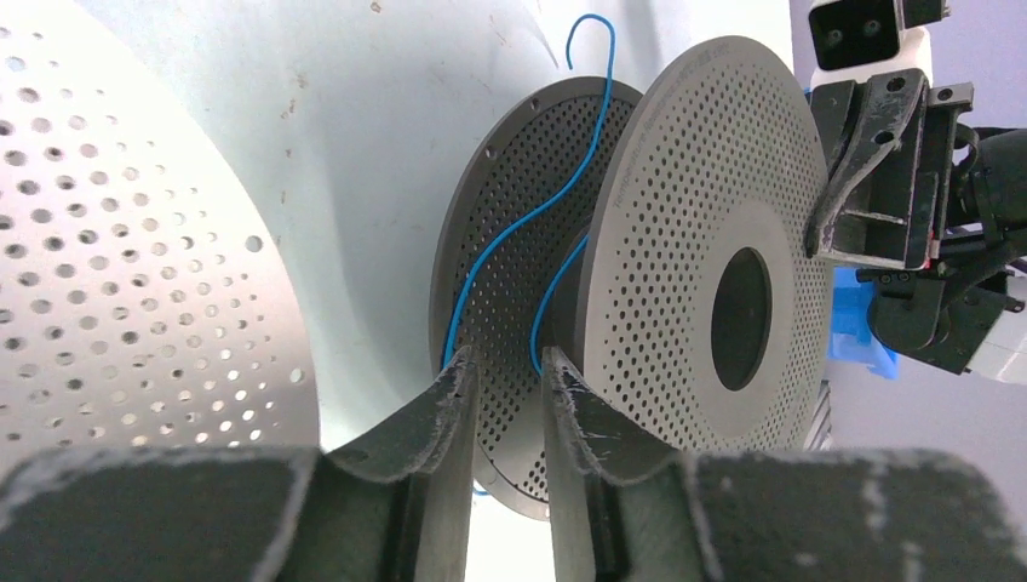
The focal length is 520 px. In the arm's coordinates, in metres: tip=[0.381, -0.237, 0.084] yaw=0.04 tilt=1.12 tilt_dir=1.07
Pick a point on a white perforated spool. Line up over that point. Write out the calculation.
White perforated spool: at (155, 351)
Where the gripper would land: (368, 343)
Error right in the image ≈ -0.085 m
Error up in the image ≈ 0.007 m
Image right, in the arm's axes = (cos(yaw), sin(yaw)) = (cos(0.04), sin(0.04)) = (0.999, 0.040)
Image up, in the arm's axes = (-sin(yaw), cos(yaw)) = (-0.040, 0.999)
Move = error right * image right + error up * image up = -0.085 * (0.999, 0.040) + 0.007 * (-0.040, 0.999) = (-0.085, 0.004) m
New position = tip + move = (0.381, -0.237) + (-0.085, 0.004) = (0.296, -0.233) m
Distance to move = sqrt((-0.085)^2 + 0.004^2) = 0.085 m
Lined up before the move (within 0.02 m)? 0.085 >= 0.02, so no
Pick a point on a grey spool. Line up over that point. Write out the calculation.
Grey spool: at (526, 160)
Where the gripper would land: (368, 343)
Error right in the image ≈ 0.040 m
Error up in the image ≈ 0.069 m
Image right, in the arm's axes = (cos(yaw), sin(yaw)) = (cos(0.04), sin(0.04)) = (0.999, 0.040)
Image up, in the arm's axes = (-sin(yaw), cos(yaw)) = (-0.040, 0.999)
Move = error right * image right + error up * image up = 0.040 * (0.999, 0.040) + 0.069 * (-0.040, 0.999) = (0.037, 0.071) m
New position = tip + move = (0.381, -0.237) + (0.037, 0.071) = (0.418, -0.166) m
Distance to move = sqrt(0.037^2 + 0.071^2) = 0.080 m
Lined up before the move (within 0.02 m)? 0.080 >= 0.02, so no
